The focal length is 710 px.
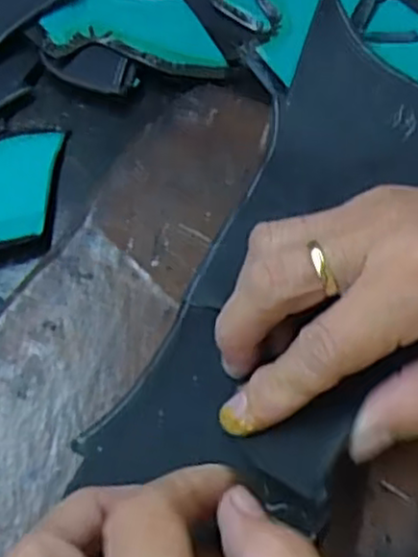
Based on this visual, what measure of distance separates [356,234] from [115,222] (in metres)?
0.121

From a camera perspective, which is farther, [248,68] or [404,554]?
[248,68]

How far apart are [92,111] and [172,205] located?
9.0 cm

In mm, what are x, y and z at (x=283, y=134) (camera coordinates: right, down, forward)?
(36, -69, 333)

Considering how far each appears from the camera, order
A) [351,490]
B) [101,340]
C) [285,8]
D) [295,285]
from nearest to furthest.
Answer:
1. [295,285]
2. [351,490]
3. [101,340]
4. [285,8]

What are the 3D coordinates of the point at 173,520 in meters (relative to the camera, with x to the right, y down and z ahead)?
(-0.009, 0.061, 0.187)

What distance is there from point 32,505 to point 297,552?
9.8cm

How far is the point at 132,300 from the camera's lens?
289 mm

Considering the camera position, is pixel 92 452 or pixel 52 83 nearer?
pixel 92 452

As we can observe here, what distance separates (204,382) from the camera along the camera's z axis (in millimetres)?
265

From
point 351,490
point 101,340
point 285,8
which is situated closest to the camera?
point 351,490

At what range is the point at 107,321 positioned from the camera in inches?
11.19

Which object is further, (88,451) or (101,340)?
(101,340)

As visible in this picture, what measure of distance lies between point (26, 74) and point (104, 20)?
54 millimetres

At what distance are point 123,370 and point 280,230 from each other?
80 millimetres

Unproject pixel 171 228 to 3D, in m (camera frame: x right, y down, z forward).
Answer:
(-0.016, -0.022, 0.311)

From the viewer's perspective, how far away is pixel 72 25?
15.25 inches

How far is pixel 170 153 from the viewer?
1.106 feet

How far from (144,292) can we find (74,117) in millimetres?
129

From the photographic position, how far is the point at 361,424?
23.5 cm

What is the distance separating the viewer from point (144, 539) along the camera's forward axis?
17.9 centimetres

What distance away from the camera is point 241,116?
350mm

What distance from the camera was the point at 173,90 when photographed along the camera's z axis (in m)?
0.382
